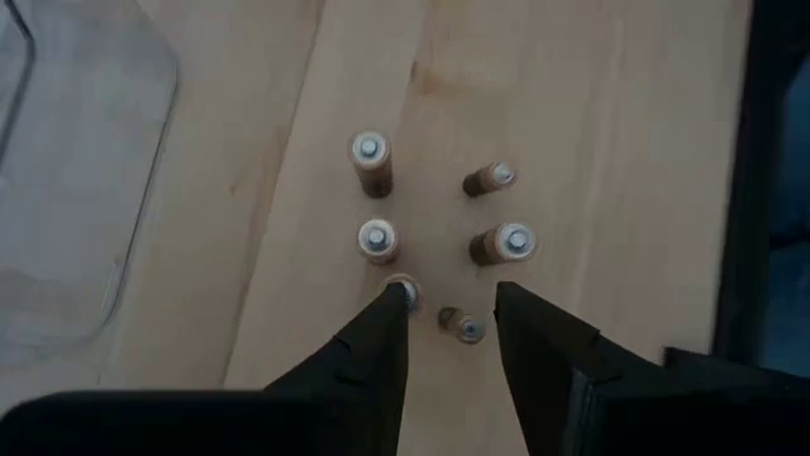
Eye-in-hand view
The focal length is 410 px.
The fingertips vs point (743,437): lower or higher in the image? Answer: In the image, the fingertips appear higher than point (743,437).
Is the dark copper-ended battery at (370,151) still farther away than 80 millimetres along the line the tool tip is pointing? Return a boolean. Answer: false
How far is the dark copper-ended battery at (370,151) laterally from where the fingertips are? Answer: It's 0.9 inches to the left.
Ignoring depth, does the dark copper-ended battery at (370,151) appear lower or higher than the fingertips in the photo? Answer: The dark copper-ended battery at (370,151) is higher in the photo.
